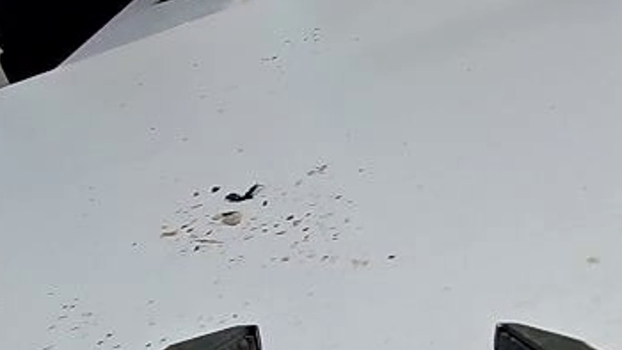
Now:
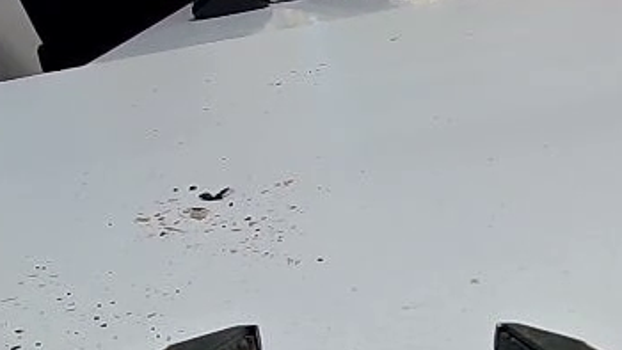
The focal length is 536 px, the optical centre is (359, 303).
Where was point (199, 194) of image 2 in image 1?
[226, 195]
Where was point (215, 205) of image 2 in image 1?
[247, 206]
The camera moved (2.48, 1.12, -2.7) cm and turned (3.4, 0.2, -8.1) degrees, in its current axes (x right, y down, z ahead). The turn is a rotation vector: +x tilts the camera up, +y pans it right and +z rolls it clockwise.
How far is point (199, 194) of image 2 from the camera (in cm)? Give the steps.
Same point in image 1: (226, 195)
Lens distortion: small
Corrected for the turn = (226, 195) rotated by (-3.4, -0.2, 8.1) degrees = (240, 210)
Shift in x = 240 - 199 = 41 px
Pixels from centre = 240 - 359 = -119 px
Depth = (focal length · move right - pixels from centre · move ahead) / shift = (536 · 2.48 - (-119) · (-2.7)) / 41 = (1329.28 - 321.3) / 41 = 1007.98 / 41 = 24.6 cm
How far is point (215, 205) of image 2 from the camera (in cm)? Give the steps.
Same point in image 1: (247, 206)
Lens distortion: small
Corrected for the turn = (247, 206) rotated by (-3.4, -0.2, 8.1) degrees = (259, 224)
Shift in x = 259 - 215 = 44 px
Pixels from centre = 259 - 359 = -100 px
Depth = (focal length · move right - pixels from centre · move ahead) / shift = (536 · 2.48 - (-100) · (-2.7)) / 44 = (1329.28 - 270) / 44 = 1059.28 / 44 = 24.1 cm
